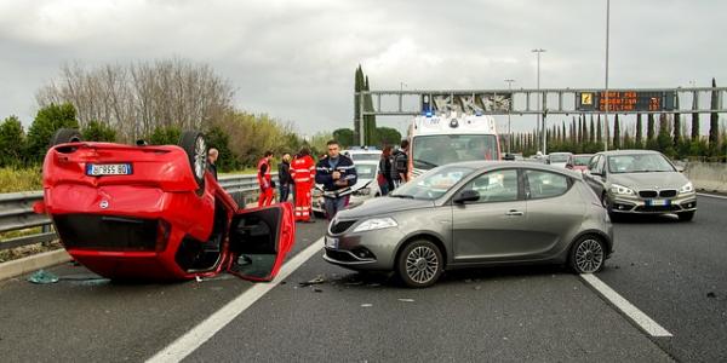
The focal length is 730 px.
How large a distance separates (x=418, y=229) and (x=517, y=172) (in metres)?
1.59

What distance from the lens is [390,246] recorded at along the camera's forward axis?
7.83 metres

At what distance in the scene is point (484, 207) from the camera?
27.3 feet

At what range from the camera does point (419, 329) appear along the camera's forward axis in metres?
6.05

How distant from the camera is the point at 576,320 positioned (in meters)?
6.39

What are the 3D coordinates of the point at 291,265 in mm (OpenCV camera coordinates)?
(-972, 1136, 9797)

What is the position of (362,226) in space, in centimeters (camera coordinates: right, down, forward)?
(-1, 50, 798)

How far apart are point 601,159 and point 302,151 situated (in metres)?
7.03

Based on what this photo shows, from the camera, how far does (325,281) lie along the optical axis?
28.0 feet

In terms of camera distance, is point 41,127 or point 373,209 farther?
point 41,127

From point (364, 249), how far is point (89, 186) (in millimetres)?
2905

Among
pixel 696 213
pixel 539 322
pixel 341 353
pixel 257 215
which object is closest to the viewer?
pixel 341 353

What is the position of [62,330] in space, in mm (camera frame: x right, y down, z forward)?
(-2523, 1254, 6086)

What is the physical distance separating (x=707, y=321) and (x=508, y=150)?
35.7 feet

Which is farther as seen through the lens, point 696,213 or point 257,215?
point 696,213

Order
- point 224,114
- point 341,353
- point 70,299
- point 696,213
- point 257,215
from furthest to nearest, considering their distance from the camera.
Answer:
1. point 224,114
2. point 696,213
3. point 257,215
4. point 70,299
5. point 341,353

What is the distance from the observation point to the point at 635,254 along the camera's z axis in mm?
10602

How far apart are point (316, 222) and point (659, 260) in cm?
859

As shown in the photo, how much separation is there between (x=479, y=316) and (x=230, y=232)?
3637 mm

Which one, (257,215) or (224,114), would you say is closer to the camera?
(257,215)

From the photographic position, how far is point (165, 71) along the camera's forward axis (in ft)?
146

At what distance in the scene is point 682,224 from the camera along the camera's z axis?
1498 centimetres

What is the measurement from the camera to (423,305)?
279 inches
